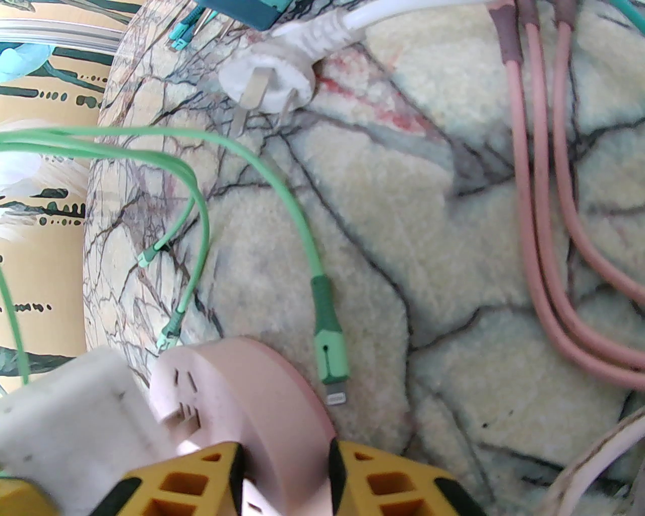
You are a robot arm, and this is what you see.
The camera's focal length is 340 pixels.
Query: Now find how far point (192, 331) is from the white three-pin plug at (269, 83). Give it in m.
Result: 0.127 m
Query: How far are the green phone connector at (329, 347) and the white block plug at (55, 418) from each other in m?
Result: 0.085 m
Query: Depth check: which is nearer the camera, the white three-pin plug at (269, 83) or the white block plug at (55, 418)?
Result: the white block plug
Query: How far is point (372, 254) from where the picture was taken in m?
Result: 0.094 m
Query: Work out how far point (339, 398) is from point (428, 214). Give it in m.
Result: 0.061 m
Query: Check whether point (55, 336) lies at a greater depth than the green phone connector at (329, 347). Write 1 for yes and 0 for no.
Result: 1
